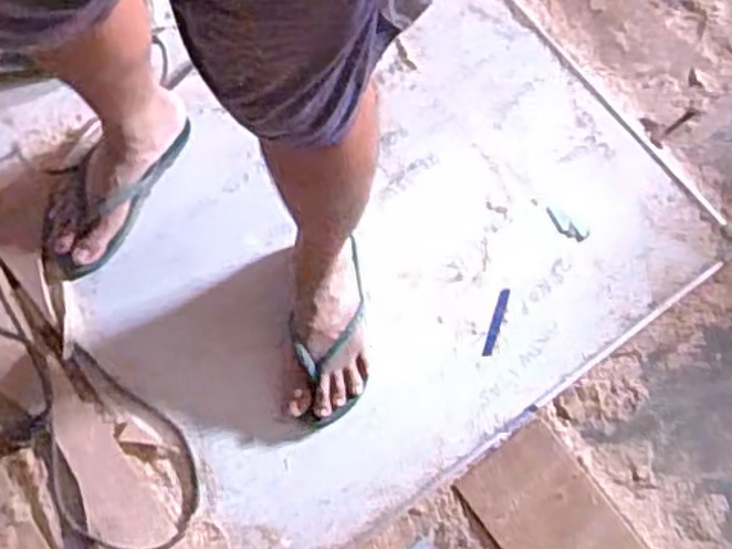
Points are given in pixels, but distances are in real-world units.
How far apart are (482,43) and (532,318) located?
1.366 ft

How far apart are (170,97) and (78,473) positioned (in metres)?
0.487

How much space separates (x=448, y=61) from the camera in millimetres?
1211

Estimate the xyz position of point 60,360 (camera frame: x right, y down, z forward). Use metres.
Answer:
(-0.370, 0.104, 1.078)

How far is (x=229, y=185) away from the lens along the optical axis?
118.1 cm

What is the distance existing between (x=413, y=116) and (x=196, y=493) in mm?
560

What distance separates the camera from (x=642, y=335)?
3.493 ft

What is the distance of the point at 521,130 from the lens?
3.877 ft

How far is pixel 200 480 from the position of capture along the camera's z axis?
1030mm

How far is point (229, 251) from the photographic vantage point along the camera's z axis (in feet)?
3.799

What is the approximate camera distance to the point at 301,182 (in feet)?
2.798

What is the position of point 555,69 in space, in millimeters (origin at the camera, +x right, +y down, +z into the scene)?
(271, -293, 1214)

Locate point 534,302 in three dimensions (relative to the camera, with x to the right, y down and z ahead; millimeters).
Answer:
(214, 35, 1084)

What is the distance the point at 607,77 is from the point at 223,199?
0.567 metres

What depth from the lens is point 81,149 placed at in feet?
3.938

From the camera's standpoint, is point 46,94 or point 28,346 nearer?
point 28,346

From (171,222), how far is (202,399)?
247mm

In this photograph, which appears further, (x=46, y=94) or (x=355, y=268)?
(x=46, y=94)

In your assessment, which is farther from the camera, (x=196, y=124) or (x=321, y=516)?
(x=196, y=124)

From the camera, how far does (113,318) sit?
1.115 meters

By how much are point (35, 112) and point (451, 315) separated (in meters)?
0.637
